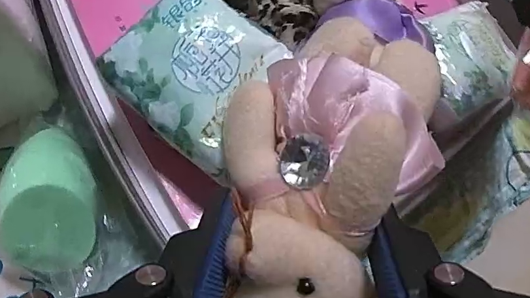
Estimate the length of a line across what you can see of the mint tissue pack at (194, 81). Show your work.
True size ≈ 5.0 cm
Edge pixels: (156, 131), (244, 17)
Apparent size = √((244 − 156)² + (131 − 17)²) = 144 px
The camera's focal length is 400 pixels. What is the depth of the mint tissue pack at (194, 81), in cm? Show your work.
Depth = focal length × true size ÷ apparent size = 400 × 5.0 ÷ 144 = 13.9 cm
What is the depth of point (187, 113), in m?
0.13
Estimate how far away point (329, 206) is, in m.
0.10
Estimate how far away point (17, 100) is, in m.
0.14
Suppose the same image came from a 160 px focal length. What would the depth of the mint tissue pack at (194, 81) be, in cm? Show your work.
Depth = focal length × true size ÷ apparent size = 160 × 5.0 ÷ 144 = 5.6 cm
